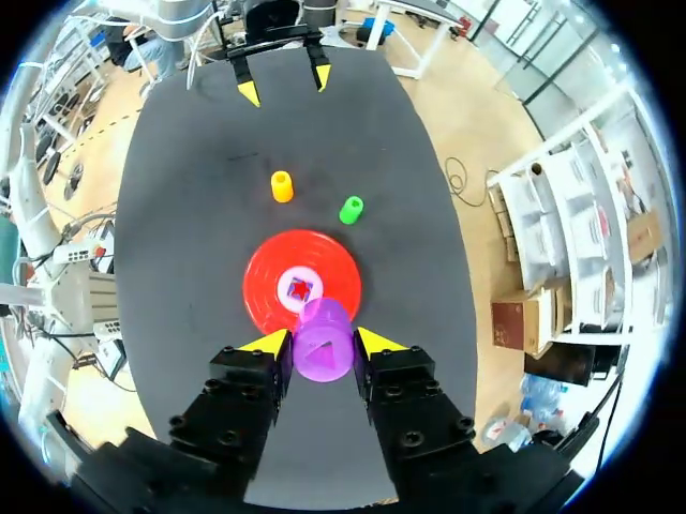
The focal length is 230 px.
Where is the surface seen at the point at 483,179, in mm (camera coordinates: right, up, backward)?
(1135, 525, -1334)

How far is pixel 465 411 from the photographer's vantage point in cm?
32.5

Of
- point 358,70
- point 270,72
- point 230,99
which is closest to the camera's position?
point 230,99

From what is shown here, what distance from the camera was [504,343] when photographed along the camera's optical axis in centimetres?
102.9

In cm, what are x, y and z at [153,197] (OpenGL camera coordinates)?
(-33.2, 10.0, -32.3)

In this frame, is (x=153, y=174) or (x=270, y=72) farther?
(x=270, y=72)

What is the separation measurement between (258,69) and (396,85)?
34.1 cm

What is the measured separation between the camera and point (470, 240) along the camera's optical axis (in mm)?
1220

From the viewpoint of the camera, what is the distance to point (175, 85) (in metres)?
0.370

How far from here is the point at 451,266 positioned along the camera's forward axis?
372mm

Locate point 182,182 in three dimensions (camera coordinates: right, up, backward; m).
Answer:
(-0.268, 0.123, -0.336)

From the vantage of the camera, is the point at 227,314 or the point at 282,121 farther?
the point at 282,121

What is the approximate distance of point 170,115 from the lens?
355 mm

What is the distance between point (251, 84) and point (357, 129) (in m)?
0.234

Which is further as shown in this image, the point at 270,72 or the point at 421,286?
the point at 270,72

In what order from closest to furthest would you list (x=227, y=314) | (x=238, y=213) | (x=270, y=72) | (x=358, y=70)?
(x=227, y=314), (x=238, y=213), (x=270, y=72), (x=358, y=70)

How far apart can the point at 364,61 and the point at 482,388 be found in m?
1.862

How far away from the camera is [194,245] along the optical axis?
32.2 cm

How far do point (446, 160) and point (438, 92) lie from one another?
81.0cm

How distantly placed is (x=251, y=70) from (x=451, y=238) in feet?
1.947

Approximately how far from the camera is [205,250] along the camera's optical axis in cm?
32.4

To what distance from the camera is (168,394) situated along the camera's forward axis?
0.267 m

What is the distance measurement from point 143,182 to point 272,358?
46.2 centimetres
